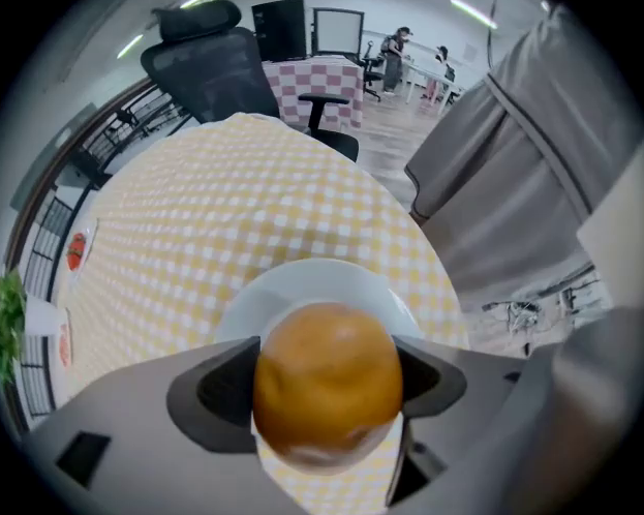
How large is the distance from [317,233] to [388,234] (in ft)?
0.217

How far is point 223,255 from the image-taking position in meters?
0.125

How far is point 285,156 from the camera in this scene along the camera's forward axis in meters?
0.174

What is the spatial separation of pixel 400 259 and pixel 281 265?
0.103 meters

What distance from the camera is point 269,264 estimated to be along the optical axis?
124 mm

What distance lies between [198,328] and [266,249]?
0.088 m

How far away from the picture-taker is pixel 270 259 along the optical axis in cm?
12.6

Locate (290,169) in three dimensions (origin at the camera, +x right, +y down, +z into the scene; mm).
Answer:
(-36, -103, 165)

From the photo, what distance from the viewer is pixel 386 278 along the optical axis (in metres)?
0.121

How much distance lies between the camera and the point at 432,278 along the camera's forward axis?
0.124 meters

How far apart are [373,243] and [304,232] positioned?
0.063 m

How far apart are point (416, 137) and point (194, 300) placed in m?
2.267

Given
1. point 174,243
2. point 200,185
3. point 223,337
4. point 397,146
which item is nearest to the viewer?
point 223,337

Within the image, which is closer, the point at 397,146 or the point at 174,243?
the point at 174,243

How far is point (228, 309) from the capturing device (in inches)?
4.19

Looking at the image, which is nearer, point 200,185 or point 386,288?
point 386,288

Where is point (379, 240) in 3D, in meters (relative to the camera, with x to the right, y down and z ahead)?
(0.053, -0.016, 0.137)

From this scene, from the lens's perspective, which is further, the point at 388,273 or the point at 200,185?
the point at 200,185

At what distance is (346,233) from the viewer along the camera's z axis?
5.43 inches

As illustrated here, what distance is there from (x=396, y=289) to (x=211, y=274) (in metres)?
0.160

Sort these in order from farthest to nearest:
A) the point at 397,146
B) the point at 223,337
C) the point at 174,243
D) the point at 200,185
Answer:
the point at 397,146, the point at 200,185, the point at 174,243, the point at 223,337

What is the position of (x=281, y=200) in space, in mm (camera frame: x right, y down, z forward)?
(-40, -58, 148)

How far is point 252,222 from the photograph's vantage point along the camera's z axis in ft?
0.452
